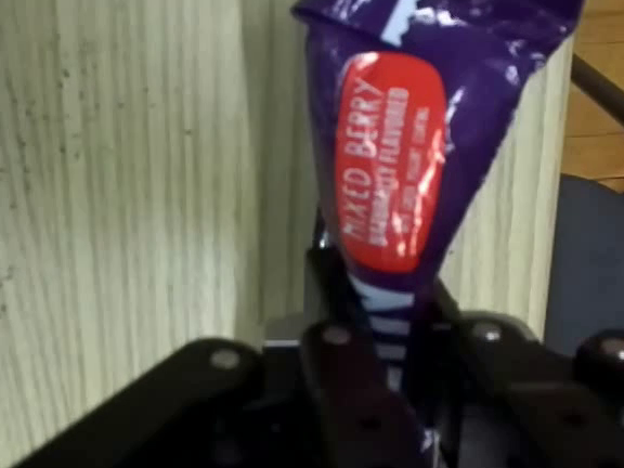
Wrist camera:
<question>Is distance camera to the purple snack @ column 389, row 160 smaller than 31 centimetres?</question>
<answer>Yes</answer>
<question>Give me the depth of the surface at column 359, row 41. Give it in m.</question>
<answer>0.132 metres</answer>
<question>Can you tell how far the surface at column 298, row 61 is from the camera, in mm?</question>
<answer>172 millimetres</answer>
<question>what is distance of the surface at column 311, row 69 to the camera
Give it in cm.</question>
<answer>13.9 centimetres</answer>
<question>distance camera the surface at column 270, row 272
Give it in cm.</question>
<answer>18.8 centimetres</answer>
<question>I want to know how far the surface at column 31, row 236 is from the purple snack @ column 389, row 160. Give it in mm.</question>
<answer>81 millimetres</answer>
